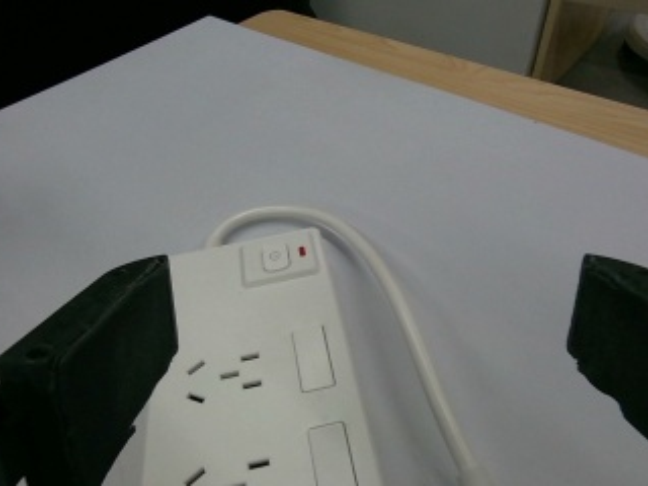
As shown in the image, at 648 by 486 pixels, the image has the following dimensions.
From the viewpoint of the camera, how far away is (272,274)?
21.5cm

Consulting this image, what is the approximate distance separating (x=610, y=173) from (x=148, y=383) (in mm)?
300

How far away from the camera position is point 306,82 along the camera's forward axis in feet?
1.305

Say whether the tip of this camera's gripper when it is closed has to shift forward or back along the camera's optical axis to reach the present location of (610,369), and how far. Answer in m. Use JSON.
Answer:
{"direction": "back", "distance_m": 0.032}

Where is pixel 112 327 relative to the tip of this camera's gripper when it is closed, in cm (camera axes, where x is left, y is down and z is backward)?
(4.5, 0.7, 4.2)

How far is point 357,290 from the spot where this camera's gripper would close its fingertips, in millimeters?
127

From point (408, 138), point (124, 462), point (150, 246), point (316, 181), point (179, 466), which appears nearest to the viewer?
point (179, 466)

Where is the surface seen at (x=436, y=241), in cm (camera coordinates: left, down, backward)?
(-6.5, -0.1, -25.3)

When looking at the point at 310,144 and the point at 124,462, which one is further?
the point at 310,144

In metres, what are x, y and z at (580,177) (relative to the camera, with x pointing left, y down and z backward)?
(-0.164, -0.042, -0.277)

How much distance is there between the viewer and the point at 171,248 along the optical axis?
0.893 feet

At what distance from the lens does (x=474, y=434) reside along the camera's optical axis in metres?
0.180

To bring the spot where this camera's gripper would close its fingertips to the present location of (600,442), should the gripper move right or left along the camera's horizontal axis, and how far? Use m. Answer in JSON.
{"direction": "right", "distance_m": 0.100}

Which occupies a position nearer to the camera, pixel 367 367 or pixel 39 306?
pixel 367 367

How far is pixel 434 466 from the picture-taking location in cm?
17.5

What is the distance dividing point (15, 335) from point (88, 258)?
0.186 feet

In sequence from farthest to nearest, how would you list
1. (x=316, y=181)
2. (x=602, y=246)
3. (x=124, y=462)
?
(x=316, y=181), (x=602, y=246), (x=124, y=462)

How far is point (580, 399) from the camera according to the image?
0.185 metres

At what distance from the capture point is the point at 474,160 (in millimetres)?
299

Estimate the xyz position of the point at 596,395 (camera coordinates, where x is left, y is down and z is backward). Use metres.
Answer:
(-0.117, 0.066, -0.185)

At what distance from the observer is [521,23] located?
1262 millimetres

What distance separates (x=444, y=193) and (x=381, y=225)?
4.9 cm

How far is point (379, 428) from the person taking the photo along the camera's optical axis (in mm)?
188

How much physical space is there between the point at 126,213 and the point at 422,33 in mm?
1422

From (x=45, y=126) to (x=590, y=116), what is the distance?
18.32 inches

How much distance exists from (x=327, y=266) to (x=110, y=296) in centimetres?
14.8
